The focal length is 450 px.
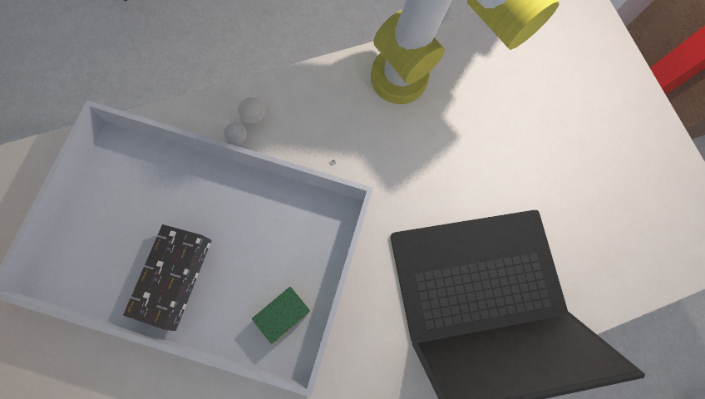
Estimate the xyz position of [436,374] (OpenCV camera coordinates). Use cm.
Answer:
(14.4, 30.3, 77.3)

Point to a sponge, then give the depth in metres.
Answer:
[280, 315], 0.844 metres

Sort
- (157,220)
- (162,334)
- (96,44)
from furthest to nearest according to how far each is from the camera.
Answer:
(96,44), (157,220), (162,334)

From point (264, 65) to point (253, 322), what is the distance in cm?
121.5

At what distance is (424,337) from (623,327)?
1.120 meters

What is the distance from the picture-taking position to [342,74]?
1.036 meters

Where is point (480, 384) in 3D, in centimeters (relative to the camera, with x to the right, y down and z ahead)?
(21.0, 30.5, 73.7)

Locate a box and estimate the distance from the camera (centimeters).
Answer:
(168, 278), 83.5 centimeters

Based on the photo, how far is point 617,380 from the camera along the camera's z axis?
0.713m

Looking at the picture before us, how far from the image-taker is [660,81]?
136.2cm

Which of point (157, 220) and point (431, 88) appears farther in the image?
point (431, 88)

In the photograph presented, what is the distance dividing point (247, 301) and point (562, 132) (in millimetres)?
793

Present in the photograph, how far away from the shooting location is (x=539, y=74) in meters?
1.072

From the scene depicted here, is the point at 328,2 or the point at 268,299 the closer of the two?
the point at 268,299

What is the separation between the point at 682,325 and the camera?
162.3 cm

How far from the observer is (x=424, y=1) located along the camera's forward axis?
759 mm

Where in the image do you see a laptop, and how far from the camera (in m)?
[497,313], 0.899 m

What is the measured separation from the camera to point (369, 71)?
1.043 meters

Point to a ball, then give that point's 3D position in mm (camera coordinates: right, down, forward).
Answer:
(234,133), at (-245, -137, 930)

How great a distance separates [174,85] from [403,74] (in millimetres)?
1175

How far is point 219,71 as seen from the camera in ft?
5.807
